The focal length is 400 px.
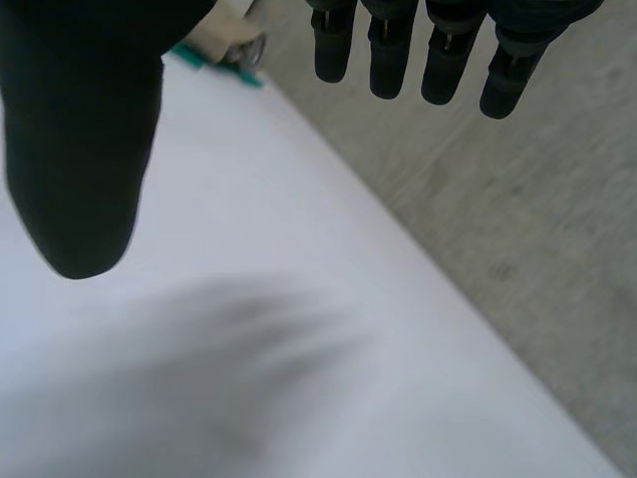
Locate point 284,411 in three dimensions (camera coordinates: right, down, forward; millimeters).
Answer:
(-19, 95, 219)

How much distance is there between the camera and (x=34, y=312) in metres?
0.171

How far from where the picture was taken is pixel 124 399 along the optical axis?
0.554ft

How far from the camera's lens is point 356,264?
1.400ft

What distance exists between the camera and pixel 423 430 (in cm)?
29.0

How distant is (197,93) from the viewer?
1.602 feet

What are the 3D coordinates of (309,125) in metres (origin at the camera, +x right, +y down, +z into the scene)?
(-0.018, -0.229, 0.793)

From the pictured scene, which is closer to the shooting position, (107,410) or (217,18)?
(107,410)

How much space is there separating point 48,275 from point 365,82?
66.4 cm

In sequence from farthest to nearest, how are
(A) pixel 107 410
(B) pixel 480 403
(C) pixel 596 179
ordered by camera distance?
(C) pixel 596 179 → (B) pixel 480 403 → (A) pixel 107 410

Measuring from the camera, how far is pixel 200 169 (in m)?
0.356

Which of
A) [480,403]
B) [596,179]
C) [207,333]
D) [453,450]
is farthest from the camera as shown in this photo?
[596,179]

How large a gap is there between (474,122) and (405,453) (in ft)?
1.716

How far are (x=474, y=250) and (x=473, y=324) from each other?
12.5cm

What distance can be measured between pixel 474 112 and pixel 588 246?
256 millimetres

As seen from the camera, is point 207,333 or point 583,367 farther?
point 583,367

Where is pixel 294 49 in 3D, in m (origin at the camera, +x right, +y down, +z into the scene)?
(-0.051, -0.402, 0.832)

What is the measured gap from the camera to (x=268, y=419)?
208mm

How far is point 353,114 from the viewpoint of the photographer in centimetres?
74.6

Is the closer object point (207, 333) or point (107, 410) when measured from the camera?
point (107, 410)

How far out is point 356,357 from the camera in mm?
301

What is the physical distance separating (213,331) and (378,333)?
0.169 meters

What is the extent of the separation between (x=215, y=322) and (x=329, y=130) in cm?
61.0
